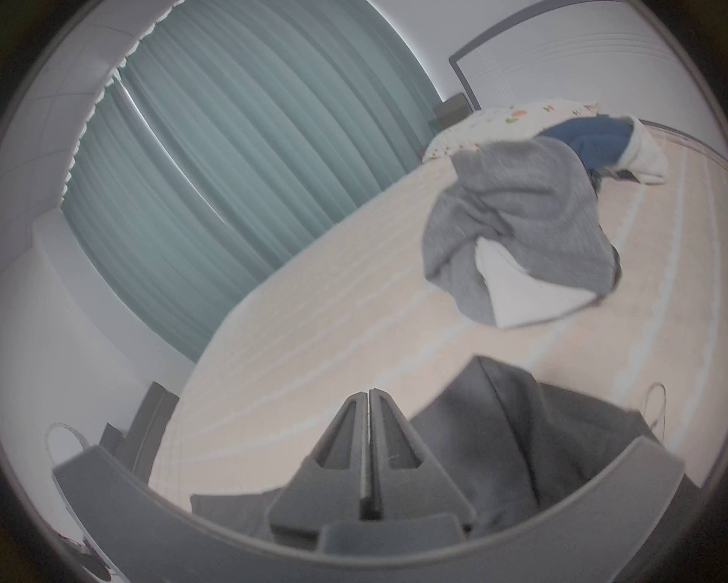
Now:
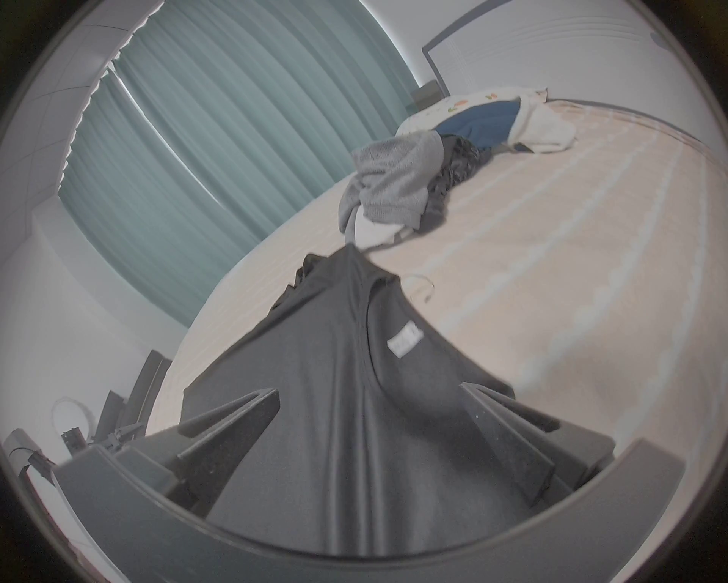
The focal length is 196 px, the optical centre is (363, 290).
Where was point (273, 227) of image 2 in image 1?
[289, 255]
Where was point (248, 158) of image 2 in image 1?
[260, 177]
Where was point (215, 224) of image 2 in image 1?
[223, 250]
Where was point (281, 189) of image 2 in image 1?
[297, 212]
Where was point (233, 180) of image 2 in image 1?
[243, 201]
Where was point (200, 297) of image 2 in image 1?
[207, 326]
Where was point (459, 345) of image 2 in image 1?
out of view
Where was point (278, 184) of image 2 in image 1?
[293, 206]
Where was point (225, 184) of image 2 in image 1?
[234, 206]
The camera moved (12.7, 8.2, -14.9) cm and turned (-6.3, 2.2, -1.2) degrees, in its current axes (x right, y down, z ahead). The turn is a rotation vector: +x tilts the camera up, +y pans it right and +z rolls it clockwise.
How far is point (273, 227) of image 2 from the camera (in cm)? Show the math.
Same point in image 1: (289, 255)
Lens distortion: small
Without the rotation = (289, 255) rotated by (6.3, -2.2, 1.2) degrees = (279, 230)
Parallax in x = 279 − 273 = 6 px, too small to triangulate
Estimated depth ≈ 148.4 cm
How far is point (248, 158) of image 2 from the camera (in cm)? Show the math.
Same point in image 1: (260, 177)
Lens distortion: too large to triangulate
Estimated depth ≈ 112.0 cm
